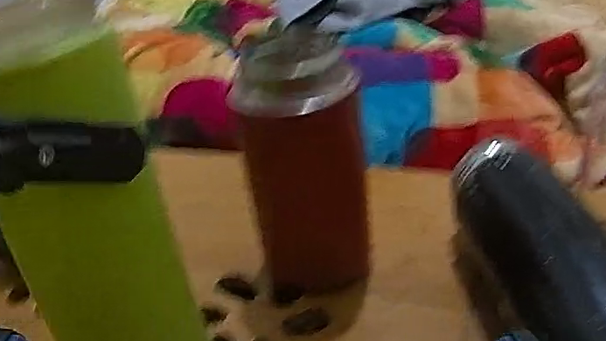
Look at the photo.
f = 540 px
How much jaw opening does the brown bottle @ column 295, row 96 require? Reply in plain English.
Close to 5.4 cm.
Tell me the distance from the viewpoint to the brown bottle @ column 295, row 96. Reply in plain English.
The depth is 22.2 cm.
